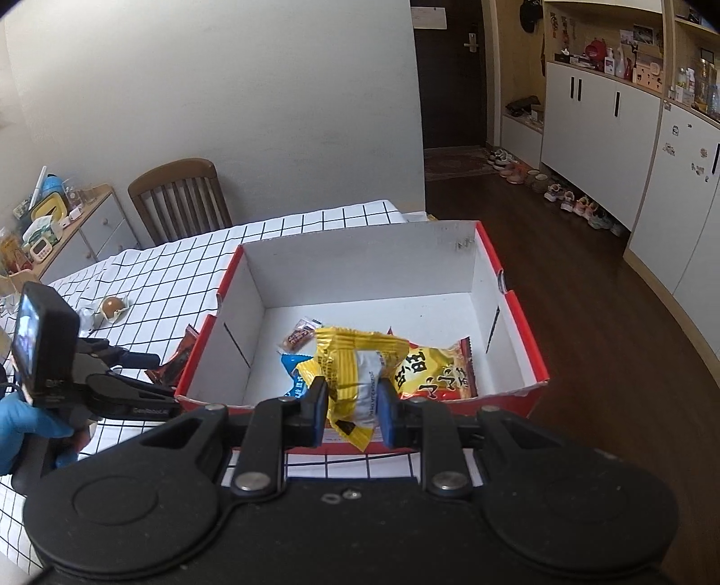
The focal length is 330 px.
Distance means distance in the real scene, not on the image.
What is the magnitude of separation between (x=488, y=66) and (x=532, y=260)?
189.1cm

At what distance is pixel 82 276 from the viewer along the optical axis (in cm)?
61.8

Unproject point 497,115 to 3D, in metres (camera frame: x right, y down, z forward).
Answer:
(1.241, -1.650, 2.349)

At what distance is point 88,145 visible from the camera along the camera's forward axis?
91.7cm

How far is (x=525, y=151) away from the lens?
2.196 metres

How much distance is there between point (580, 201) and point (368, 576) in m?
2.362

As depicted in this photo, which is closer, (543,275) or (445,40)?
(543,275)

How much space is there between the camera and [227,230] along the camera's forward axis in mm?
622

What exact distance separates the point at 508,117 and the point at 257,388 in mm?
2901

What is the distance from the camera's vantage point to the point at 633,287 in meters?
1.295

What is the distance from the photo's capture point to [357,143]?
116.0 centimetres

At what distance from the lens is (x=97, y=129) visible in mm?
891

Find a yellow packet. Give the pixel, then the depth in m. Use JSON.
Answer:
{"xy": [356, 374], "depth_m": 0.139}

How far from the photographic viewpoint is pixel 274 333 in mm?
407

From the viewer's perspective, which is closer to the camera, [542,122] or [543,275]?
[543,275]

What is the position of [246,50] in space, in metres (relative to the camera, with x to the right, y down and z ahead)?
(-0.365, -0.874, 0.848)

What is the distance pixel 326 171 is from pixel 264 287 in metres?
0.949

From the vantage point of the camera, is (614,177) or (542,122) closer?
(614,177)
